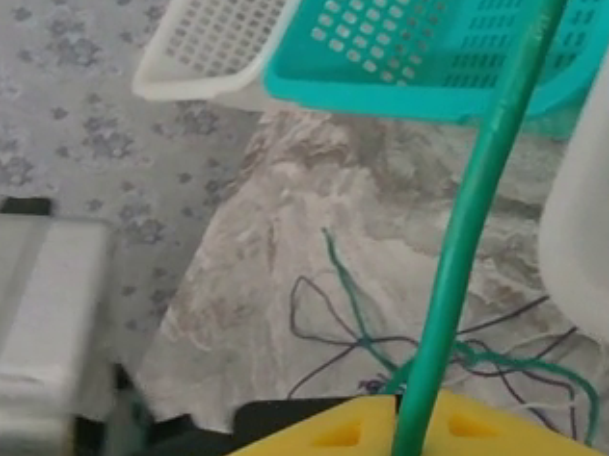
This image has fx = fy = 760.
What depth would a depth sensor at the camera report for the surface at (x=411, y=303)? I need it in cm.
44.0
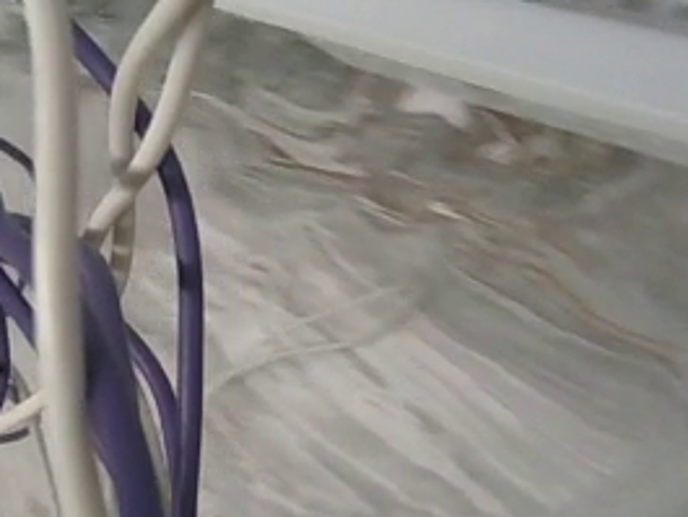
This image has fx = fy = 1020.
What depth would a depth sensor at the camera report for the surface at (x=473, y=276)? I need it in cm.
27.6
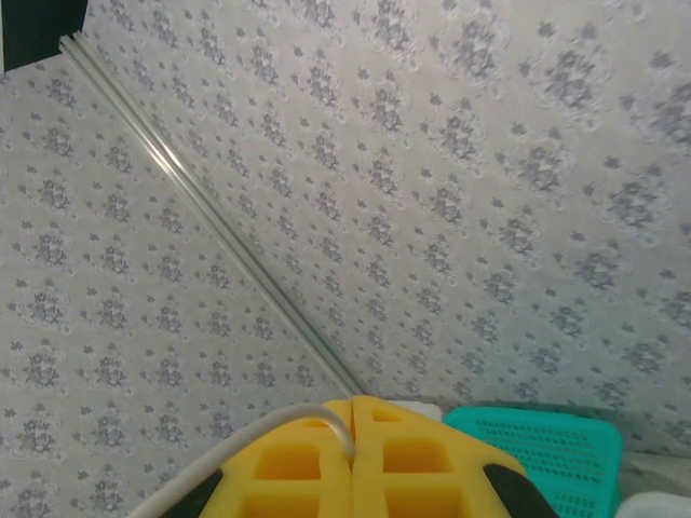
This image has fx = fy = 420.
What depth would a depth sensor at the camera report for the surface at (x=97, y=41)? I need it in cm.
67.2
